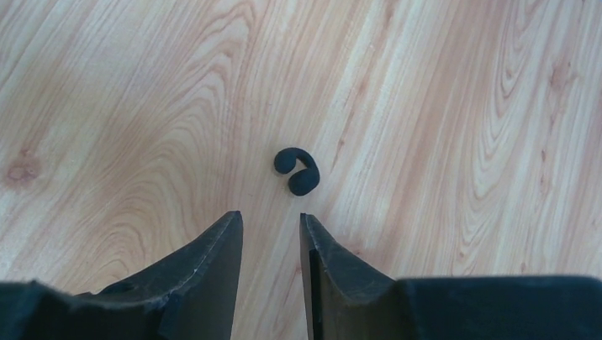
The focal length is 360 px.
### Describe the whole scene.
A small black curved item with two rounded ends lies on a pale surface with a wood grain pattern. Two dark gripper fingers reach in from the bottom edge, pointing towards it. The rest of the surface in view looks clear.

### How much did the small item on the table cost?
Can't tell from the photo

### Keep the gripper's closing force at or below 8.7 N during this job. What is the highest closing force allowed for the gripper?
The highest closing force allowed is 8.7 N.

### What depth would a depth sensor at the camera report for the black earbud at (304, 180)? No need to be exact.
approximately 8 inches

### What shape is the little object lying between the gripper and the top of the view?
Curved, with two rounded ends

